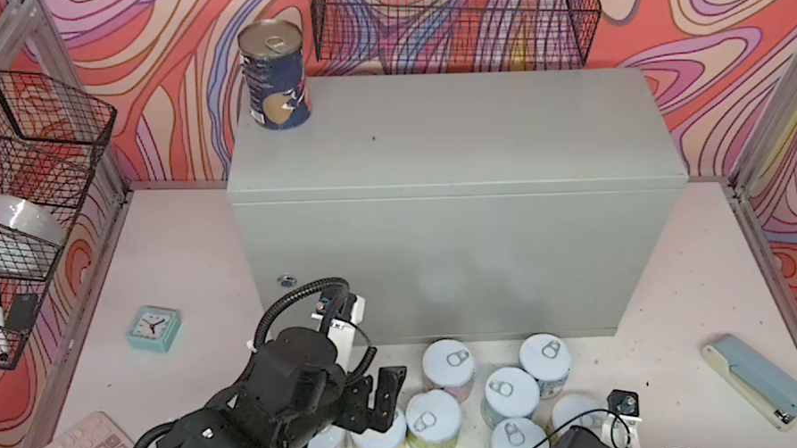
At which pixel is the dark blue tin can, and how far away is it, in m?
(271, 50), 0.734 m
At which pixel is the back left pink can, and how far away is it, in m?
(448, 364), 0.929 m
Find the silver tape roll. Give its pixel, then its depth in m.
(13, 233), 0.713 m
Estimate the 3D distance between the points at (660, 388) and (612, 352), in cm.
8.7
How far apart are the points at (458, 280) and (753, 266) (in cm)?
52.9
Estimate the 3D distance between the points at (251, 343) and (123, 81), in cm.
72.2
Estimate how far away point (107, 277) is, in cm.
110.0
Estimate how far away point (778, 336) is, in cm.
104.0
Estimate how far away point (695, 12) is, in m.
1.036
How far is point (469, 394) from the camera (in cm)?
95.8
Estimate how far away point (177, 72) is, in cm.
108.9
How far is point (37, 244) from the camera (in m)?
0.726
